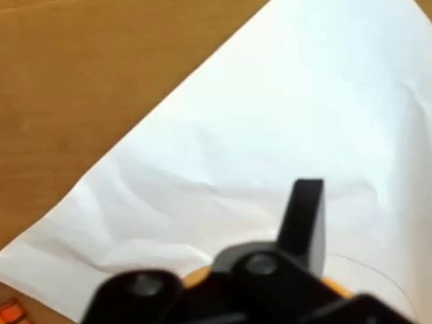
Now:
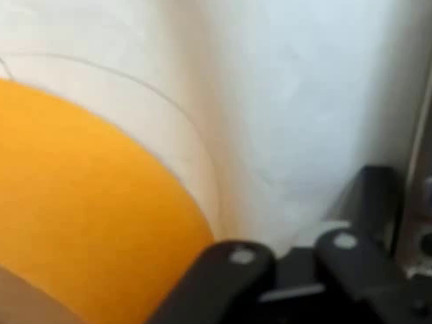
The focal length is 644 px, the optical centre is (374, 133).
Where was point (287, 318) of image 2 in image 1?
on the gripper
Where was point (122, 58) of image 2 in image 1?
[368, 257]
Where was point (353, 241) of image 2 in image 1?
on the gripper
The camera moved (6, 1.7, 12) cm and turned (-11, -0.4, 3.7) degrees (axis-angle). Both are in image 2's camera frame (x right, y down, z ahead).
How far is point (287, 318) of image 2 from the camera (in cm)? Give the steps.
Match in image 1: it moves with the camera, so can't triangulate
Depth ≈ 11.4 cm
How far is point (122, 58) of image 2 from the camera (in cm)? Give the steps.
Match in image 1: (368, 257)
Lens distortion: small
Corrected for the turn = (368, 257) rotated by (11, 0.4, -3.7) degrees = (376, 132)
Disparity in x = 376 - 122 = 254 px
Pixels from centre = 376 - 374 = 2 px
Depth = (focal length * move right - pixels from centre * move ahead) / disparity = (644 * 6 - 2 * 12) / 254 = (3864 - 24) / 254 = 3840 / 254 = 15.1 cm
